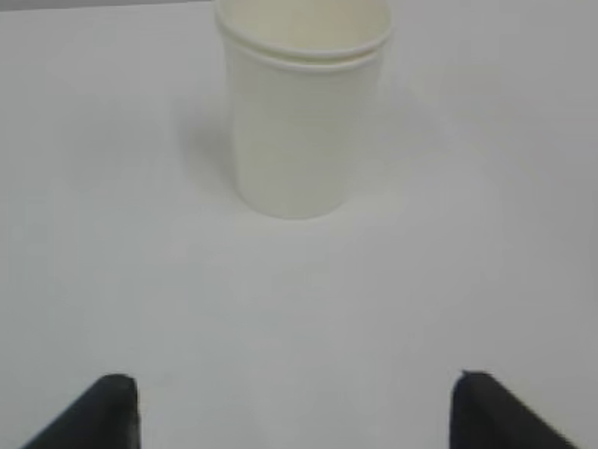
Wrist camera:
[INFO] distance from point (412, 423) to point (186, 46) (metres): 0.281
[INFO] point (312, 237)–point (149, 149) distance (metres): 0.098
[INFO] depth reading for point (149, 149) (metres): 0.356
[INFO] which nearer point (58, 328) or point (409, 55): point (58, 328)
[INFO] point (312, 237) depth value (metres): 0.316
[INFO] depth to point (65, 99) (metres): 0.385
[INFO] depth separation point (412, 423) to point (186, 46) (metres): 0.193
